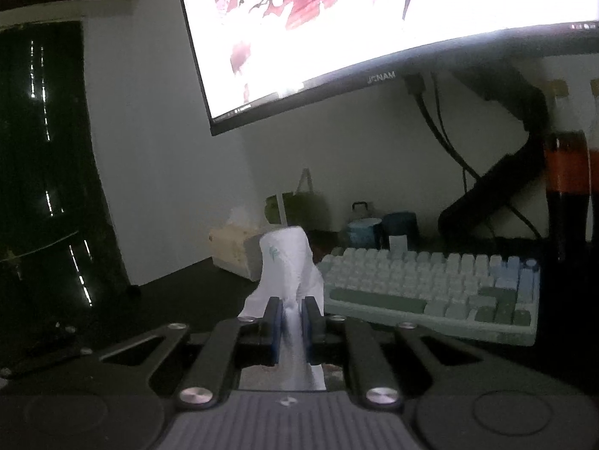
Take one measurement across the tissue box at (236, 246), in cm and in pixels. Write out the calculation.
Physical size ≈ 8.3 cm
Edge pixels: (231, 271), (241, 226)
Size in pixels = √((241 - 231)² + (271 - 226)²) = 46 px
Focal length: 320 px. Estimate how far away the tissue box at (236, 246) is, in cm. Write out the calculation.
Distance = focal length × physical size / size in pixels = 320 × 8.3 / 46 = 57.7 cm
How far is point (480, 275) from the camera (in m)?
0.311
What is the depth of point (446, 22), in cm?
22.2
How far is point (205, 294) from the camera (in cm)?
49.7
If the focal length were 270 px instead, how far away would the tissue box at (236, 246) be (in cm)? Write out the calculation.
Distance = focal length × physical size / size in pixels = 270 × 8.3 / 46 = 48.7 cm
